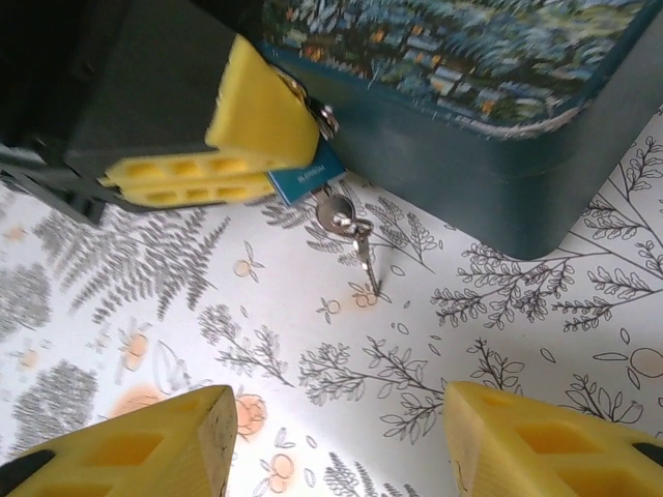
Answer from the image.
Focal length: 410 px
How far away from the viewer does the key at (362, 249) sit?
16.0 cm.
How far away from the viewer does the padlock at (307, 177) sit?
13.7 cm.
How far away from the viewer does the spot at (97, 345) sit?
21.1 cm.
